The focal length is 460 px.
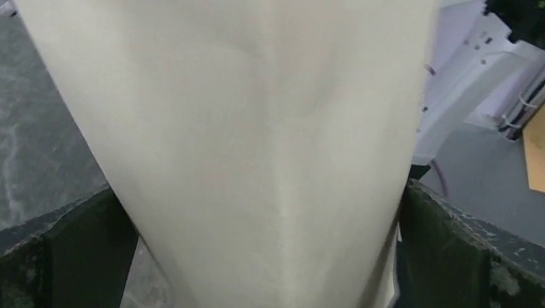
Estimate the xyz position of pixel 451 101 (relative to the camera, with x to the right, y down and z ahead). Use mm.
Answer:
(202, -60, 511)

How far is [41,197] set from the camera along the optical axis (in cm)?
63.7

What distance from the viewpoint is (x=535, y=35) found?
1.433ft

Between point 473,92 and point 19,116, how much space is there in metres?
0.653

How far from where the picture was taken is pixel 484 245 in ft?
0.293

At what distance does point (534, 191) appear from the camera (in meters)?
0.776

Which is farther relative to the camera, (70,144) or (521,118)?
(521,118)

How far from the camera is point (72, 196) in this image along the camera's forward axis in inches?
25.44

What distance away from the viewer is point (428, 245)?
11.7cm

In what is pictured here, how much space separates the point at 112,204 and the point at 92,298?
0.024 m

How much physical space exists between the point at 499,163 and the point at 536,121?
155 millimetres

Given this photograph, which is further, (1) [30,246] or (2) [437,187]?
(2) [437,187]

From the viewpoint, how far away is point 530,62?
0.473 metres

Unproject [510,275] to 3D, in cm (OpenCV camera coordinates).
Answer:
(3.9, 2.0, 7.5)

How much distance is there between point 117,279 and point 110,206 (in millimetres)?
21

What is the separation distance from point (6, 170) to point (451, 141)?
717 millimetres

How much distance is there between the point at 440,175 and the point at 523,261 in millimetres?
720

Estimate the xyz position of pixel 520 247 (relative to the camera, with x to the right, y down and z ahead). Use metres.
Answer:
(0.049, 0.018, 0.089)

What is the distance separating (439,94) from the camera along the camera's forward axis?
0.518 metres

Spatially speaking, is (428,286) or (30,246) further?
(428,286)

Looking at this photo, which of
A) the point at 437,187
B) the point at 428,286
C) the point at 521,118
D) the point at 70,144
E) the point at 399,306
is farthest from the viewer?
the point at 521,118

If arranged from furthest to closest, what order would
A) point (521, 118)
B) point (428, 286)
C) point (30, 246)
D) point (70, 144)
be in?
point (521, 118) → point (70, 144) → point (428, 286) → point (30, 246)

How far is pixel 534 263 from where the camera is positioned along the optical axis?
8.0cm
